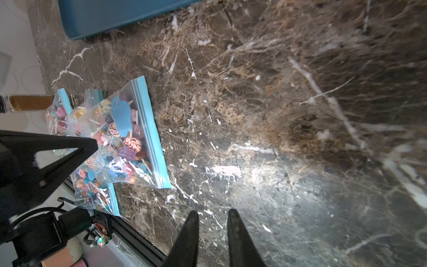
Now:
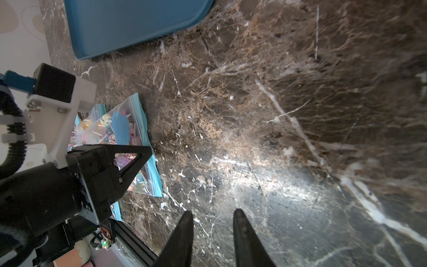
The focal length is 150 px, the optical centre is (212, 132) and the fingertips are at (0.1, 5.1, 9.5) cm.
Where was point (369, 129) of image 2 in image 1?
[423, 108]
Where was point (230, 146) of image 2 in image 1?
[254, 131]
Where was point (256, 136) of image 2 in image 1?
[286, 120]
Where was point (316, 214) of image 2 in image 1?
[351, 201]
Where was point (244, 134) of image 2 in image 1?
[272, 118]
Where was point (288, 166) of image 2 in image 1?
[322, 150]
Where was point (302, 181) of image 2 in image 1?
[338, 166]
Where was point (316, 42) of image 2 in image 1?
[366, 11]
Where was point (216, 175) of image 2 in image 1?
[234, 163]
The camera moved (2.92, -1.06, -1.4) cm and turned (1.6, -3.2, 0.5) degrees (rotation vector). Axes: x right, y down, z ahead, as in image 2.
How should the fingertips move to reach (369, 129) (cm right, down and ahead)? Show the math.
In image 1: (423, 108)
Lens distortion: small
Corrected for the turn = (423, 108) rotated by (-1.6, 3.2, -0.5) degrees = (449, 108)
Parallax in x = 449 - 369 = 80 px
Pixels from centre = 449 - 212 = 237 px
Depth = (focal length * move right - pixels from centre * move ahead) / parallax = (150 * 2.92 - 237 * (-1.4)) / 80 = (438 - (-331.8)) / 80 = 769.8 / 80 = 9.6 cm
Right of the camera = (x - centre x) * depth / focal length = (369 - 212) * 9.6 / 150 = 10.0 cm
Down from the camera = (y - centre y) * depth / focal length = (129 - 132) * 9.6 / 150 = -0.2 cm
From the fingertips = (right, down, depth) - fingertips = (10.0, -0.2, 9.6) - (0.1, 5.1, 9.5) = (9.9, -5.3, 0.1) cm
If I closed now, would that point be between the fingertips? no
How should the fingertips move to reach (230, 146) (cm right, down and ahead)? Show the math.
In image 1: (254, 131)
Lens distortion: small
Corrected for the turn = (254, 131) rotated by (-1.6, 3.2, -0.5) degrees = (263, 135)
Parallax in x = 263 - 230 = 33 px
Pixels from centre = 263 - 212 = 51 px
Depth = (focal length * move right - pixels from centre * move ahead) / parallax = (150 * 2.92 - 51 * (-1.4)) / 33 = (438 - (-71.4)) / 33 = 509.4 / 33 = 15.4 cm
Right of the camera = (x - centre x) * depth / focal length = (230 - 212) * 15.4 / 150 = 1.8 cm
Down from the camera = (y - centre y) * depth / focal length = (146 - 132) * 15.4 / 150 = 1.4 cm
From the fingertips = (right, down, depth) - fingertips = (1.8, 1.4, 15.4) - (0.1, 5.1, 9.5) = (1.7, -3.7, 5.9) cm
If I closed now, would that point be between the fingertips? no
